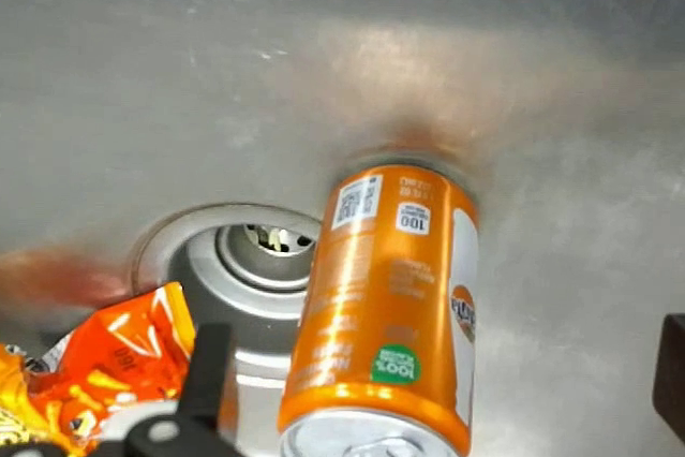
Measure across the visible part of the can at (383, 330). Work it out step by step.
Physical span ≈ 5.4 cm
Edges: (300, 326), (474, 335)
Span in the image = √((474 - 300)² + (335 - 326)²) = 174 px
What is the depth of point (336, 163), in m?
0.284
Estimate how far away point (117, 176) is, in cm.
30.0
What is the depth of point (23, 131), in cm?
28.6
